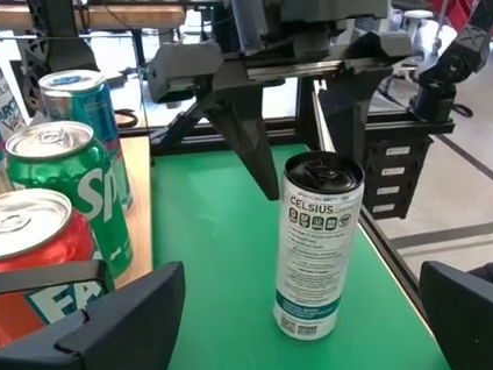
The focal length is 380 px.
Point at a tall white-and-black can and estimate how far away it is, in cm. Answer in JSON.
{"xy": [318, 247], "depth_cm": 27.0}
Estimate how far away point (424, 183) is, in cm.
212.5
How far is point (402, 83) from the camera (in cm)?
336.5
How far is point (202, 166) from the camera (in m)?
0.57
